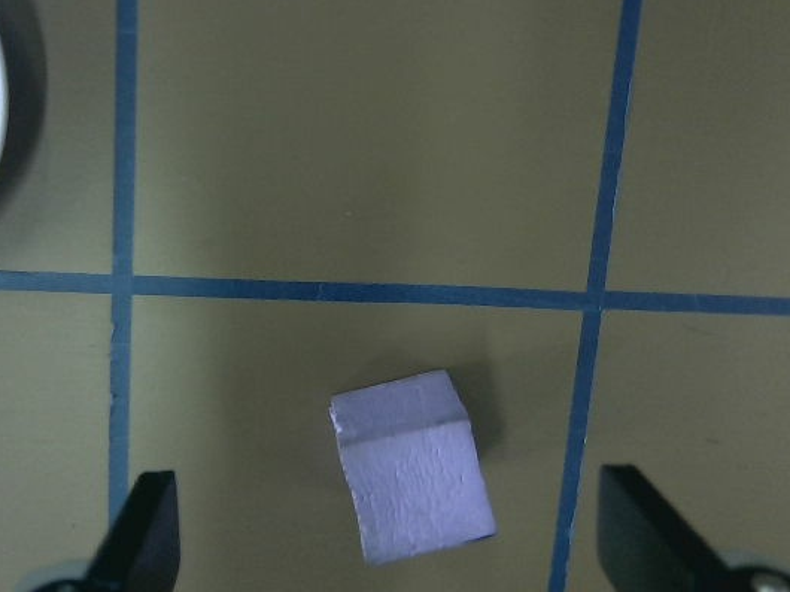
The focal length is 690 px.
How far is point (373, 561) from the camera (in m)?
0.297
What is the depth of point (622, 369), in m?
0.356
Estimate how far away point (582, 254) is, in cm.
34.4
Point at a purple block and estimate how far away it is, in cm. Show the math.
Pixel: (403, 431)
Edges: (391, 381), (432, 549)
Size in pixels = sqrt((432 - 391)**2 + (549 - 381)**2) = 173 px
Physical size ~ 7.9 cm
Depth = focal length * physical size / size in pixels = 690 * 7.9 / 173 = 31.5 cm
